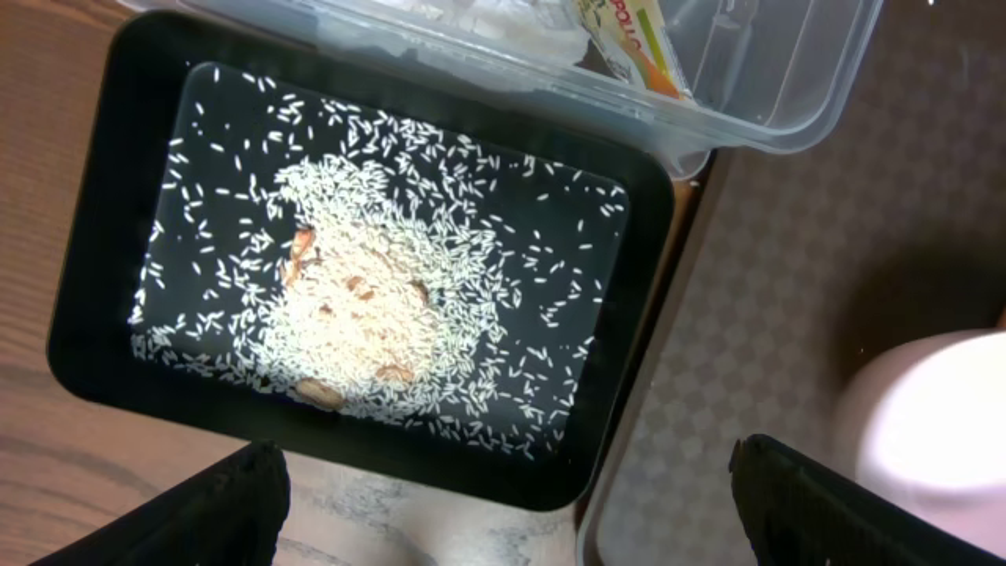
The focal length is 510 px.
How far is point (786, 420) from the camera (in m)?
0.302
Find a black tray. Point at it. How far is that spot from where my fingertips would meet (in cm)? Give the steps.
Where the fingertips would meet: pixel (501, 464), depth: about 9.5 cm
Black tray: pixel (165, 41), depth: about 24.3 cm
Forward = object depth - fingertip depth = 24.3 - 9.5 = 14.8 cm
Right of the fingertips: about -16.3 cm
Down from the fingertips: about -15.0 cm
Total distance = sqrt(forward^2 + right^2 + down^2) = sqrt(14.8^2 + (-16.3)^2 + (-15.0)^2) = 26.6 cm
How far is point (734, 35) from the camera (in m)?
0.275
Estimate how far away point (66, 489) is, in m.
0.289
